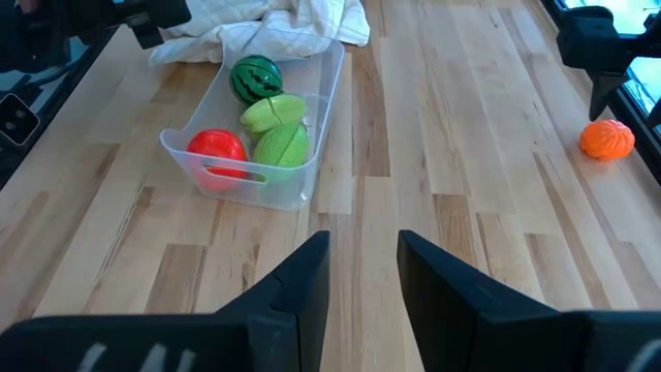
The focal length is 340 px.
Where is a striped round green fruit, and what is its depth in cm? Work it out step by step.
Pixel: (255, 76)
Opposite edges: (232, 87), (278, 70)
Span in pixels = √((278 − 232)² + (87 − 70)²) = 49 px
Actual span ≈ 5.8 cm
Depth = focal length × actual span ÷ span in pixels = 340 × 5.8 ÷ 49 = 40.2 cm
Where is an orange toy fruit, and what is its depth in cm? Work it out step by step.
Pixel: (606, 135)
Opposite edges: (607, 120), (607, 159)
Span in pixels = 159 − 120 = 39 px
Actual span ≈ 4.6 cm
Depth = focal length × actual span ÷ span in pixels = 340 × 4.6 ÷ 39 = 40.1 cm
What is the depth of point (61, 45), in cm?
26.6
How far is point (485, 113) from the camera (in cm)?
44.3
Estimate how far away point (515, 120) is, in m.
0.44
